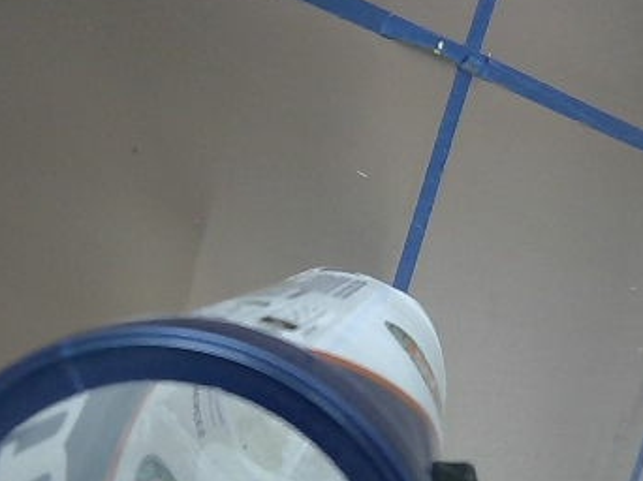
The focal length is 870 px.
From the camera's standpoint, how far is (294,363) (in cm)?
13.1

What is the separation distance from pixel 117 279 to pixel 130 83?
66mm

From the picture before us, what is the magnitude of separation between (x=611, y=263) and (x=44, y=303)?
31.4 centimetres

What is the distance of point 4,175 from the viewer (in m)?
0.28

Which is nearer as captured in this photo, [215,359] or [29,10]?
[215,359]

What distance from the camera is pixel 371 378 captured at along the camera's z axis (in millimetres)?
155

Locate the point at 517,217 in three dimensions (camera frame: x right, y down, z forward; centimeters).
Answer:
(9.5, -1.1, 42.3)

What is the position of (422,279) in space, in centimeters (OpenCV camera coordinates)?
(4.5, 1.7, 39.3)

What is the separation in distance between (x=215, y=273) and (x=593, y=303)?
24.2 cm

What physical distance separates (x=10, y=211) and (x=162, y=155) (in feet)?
0.18

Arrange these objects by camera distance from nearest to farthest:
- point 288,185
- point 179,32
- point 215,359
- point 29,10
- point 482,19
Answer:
1. point 215,359
2. point 29,10
3. point 179,32
4. point 288,185
5. point 482,19

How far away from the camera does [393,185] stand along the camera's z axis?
0.37 metres

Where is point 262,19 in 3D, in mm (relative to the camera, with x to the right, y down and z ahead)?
(-21, -78, 317)

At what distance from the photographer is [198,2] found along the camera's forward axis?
0.30m

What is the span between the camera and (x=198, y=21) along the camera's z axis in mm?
302

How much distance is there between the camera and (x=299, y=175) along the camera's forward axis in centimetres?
34.1

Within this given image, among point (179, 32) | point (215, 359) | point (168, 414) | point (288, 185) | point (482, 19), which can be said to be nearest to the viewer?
point (215, 359)

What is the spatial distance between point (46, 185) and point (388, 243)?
0.15 meters

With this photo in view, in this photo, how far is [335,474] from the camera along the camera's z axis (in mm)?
187

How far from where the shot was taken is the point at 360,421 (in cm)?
12.7

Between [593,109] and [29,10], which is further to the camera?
[593,109]

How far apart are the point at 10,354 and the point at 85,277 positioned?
0.114 feet

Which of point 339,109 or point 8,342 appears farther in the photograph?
point 339,109
